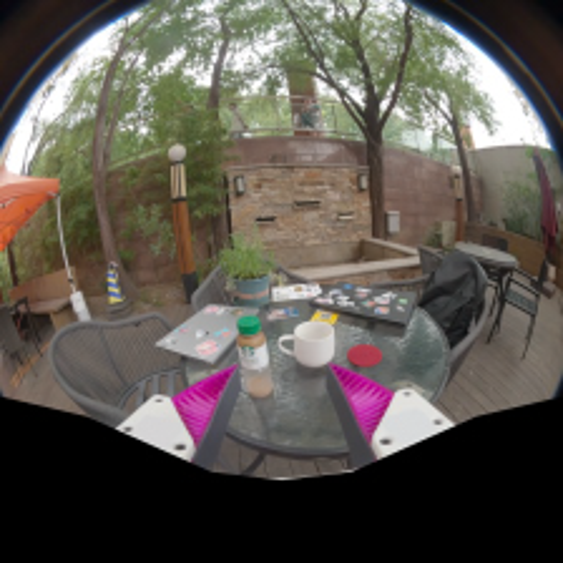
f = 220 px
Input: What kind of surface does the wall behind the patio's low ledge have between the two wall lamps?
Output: Rough, stacked stone blocks
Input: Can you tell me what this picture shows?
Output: A gripper with pink fingers reaches toward a glass patio table holding a mug, a bottle, a potted plant and sticker-covered laptops, with trees and a stone wall behind.
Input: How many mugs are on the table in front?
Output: There is one mug on the table.
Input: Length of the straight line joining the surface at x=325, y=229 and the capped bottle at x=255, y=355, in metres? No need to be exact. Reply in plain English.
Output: A straight line from the surface at x=325, y=229 to the capped bottle at x=255, y=355 would be 3.8 metres long.
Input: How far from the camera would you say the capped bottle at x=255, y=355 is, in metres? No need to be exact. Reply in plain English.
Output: The camera depth at the capped bottle at x=255, y=355 is 0.4 metres.
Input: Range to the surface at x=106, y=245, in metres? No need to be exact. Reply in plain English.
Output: The camera sees the surface at x=106, y=245 at a depth of 2.4 metres.
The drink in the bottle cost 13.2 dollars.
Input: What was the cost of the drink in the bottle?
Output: 13.2 dollars
